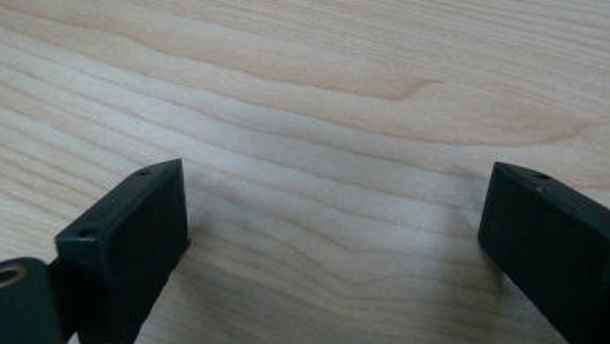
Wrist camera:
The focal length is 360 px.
Measured point to point, the table near [303, 65] and the spot at pixel [320, 86] are 1 cm apart.
The spot at pixel [162, 301] and the table near [303, 65] differ in depth, and the closer of them is the spot at pixel [162, 301].
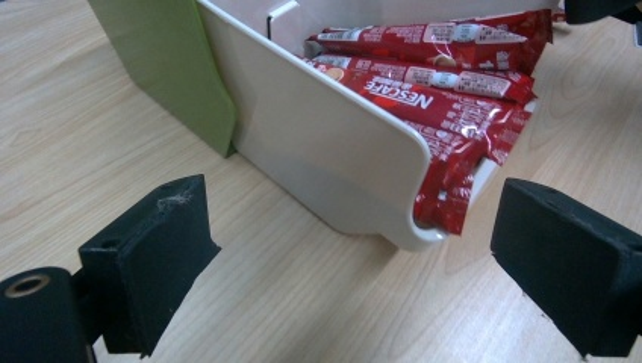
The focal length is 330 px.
Measured point to point, the spot at pixel [73, 191] and the tray wall near [318, 142] are 18 cm apart.
The spot at pixel [365, 260] and the tray wall near [318, 142] differ in depth, and the closer of them is the tray wall near [318, 142].
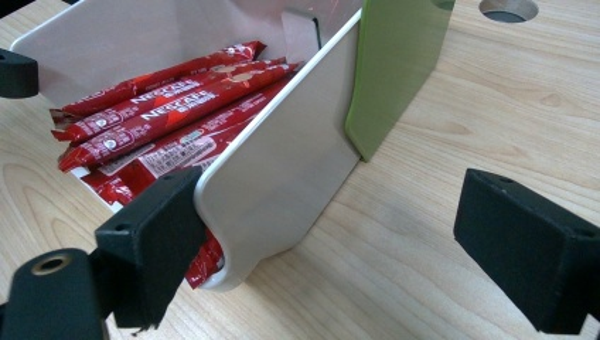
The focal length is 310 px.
Measured point to point, the spot at pixel [459, 138] and the packets near [160, 102] are 19 cm apart.
The packets near [160, 102] and the spot at pixel [459, 138] differ in depth, and the closer of them is the packets near [160, 102].
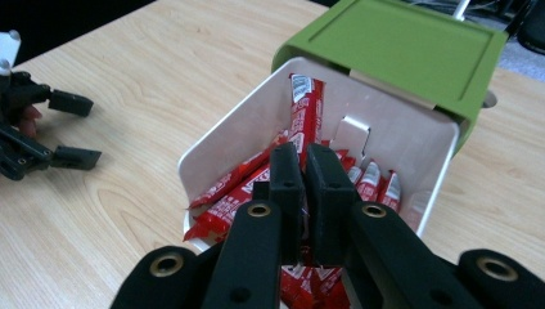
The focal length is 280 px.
Measured point to point, the white box near [205, 144] and the spot at pixel [265, 30] are 35 cm apart.
The white box near [205, 144] and the spot at pixel [161, 206] differ in depth, and the closer of them is the white box near [205, 144].
